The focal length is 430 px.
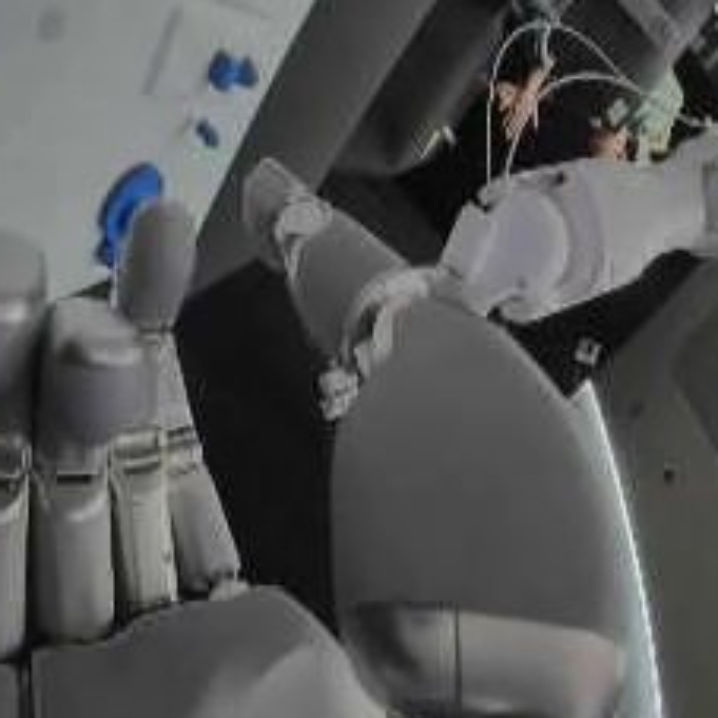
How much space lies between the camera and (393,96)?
138.7 centimetres

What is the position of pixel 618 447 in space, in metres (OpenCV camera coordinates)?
(2.147, 0.568, 3.203)

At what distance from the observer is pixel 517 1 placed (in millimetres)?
1209

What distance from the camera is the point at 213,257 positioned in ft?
1.858

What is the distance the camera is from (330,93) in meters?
0.538

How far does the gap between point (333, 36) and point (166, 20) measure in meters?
0.266

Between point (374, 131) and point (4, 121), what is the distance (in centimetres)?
142.2

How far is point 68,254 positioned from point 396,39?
564mm

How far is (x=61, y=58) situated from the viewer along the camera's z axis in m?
0.156

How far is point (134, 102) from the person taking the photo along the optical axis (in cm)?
23.0

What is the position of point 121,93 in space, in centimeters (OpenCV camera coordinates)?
(-14.1, -13.6, 21.3)

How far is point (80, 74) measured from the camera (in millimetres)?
175

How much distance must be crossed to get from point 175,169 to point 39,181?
0.145 m

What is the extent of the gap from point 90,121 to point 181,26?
7.7cm

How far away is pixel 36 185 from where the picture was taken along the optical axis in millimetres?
194

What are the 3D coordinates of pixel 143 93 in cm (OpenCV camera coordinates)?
(-13.5, -14.3, 23.1)

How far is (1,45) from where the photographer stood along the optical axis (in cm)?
12.0

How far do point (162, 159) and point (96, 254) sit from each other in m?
0.087
